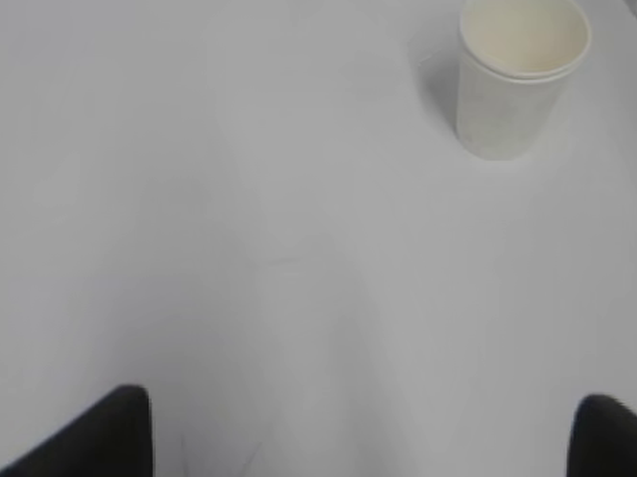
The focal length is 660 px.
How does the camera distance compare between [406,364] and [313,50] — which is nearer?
[406,364]

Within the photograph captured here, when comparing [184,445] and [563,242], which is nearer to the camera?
[184,445]

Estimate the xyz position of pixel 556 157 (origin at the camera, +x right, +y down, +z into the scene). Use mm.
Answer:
(150, -51, 413)

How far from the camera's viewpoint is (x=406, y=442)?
323 millimetres

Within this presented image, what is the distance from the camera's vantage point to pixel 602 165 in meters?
0.408

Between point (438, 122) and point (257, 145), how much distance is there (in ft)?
0.392

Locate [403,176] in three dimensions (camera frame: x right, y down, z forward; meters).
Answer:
(0.053, -0.039, 0.413)

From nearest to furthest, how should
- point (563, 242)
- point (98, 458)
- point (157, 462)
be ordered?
point (98, 458) → point (157, 462) → point (563, 242)

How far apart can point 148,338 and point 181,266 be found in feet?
0.151

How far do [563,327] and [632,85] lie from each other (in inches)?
7.64

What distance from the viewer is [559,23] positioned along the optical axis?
1.230 feet

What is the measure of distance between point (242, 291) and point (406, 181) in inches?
4.79

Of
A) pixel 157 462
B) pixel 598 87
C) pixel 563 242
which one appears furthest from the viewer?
pixel 598 87

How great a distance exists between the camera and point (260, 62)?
47.5cm

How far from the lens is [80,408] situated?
13.56 inches

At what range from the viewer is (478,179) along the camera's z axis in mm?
408

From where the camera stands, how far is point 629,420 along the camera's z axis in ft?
0.340

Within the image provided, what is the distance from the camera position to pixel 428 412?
0.330 m

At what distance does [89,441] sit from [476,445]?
0.848 feet

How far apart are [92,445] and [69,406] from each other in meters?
0.272

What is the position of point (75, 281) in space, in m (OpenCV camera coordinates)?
(-0.137, 0.025, 0.386)

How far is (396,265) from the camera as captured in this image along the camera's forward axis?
0.378 metres

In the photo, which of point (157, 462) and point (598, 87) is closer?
point (157, 462)
